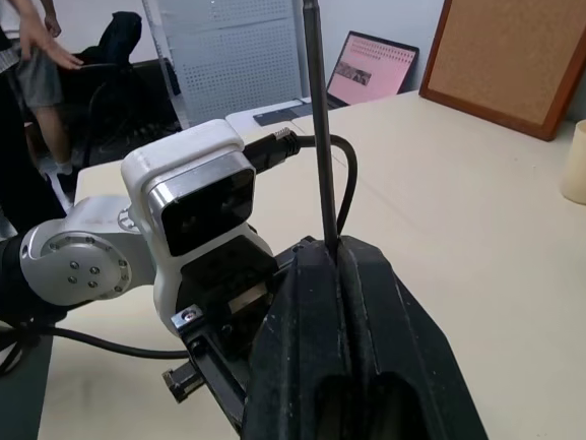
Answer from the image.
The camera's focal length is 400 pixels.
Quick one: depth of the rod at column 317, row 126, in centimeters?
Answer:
9.3 centimeters
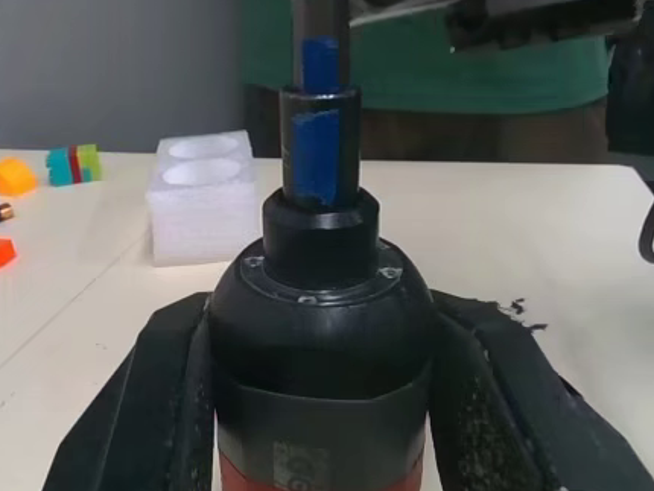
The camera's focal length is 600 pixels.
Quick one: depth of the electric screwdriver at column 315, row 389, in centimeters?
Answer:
7.3 centimeters
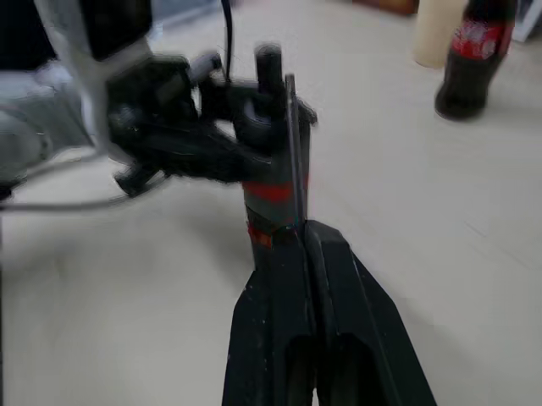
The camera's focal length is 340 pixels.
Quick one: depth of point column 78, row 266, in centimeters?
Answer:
30.8 centimeters
